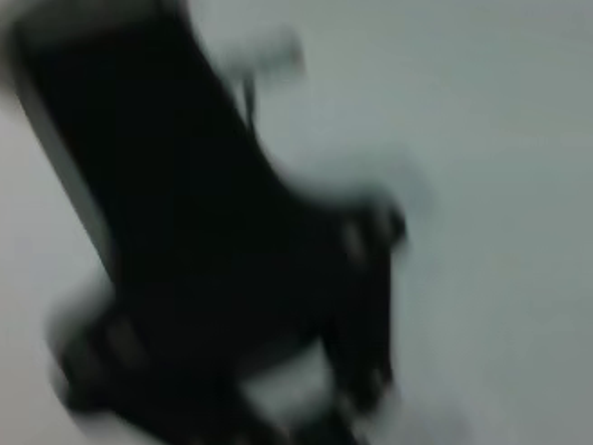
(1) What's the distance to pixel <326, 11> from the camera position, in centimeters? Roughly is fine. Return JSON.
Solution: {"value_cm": 52}
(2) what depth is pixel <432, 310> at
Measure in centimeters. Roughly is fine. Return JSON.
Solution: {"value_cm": 40}
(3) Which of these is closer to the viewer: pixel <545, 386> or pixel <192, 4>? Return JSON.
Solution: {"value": "pixel <545, 386>"}
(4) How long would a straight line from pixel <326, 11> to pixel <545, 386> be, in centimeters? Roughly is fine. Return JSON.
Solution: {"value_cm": 22}
